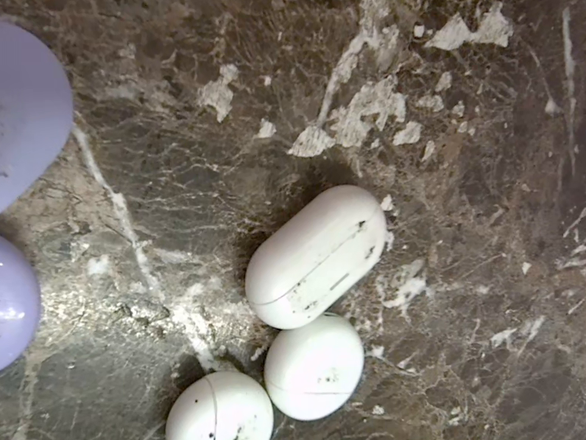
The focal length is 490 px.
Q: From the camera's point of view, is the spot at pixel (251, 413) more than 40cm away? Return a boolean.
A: false
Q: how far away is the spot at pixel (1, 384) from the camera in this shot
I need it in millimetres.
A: 168mm
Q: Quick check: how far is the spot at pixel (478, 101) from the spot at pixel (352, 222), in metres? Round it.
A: 0.09m
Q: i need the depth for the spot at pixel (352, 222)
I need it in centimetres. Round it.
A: 20cm
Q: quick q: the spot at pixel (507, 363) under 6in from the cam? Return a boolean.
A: false
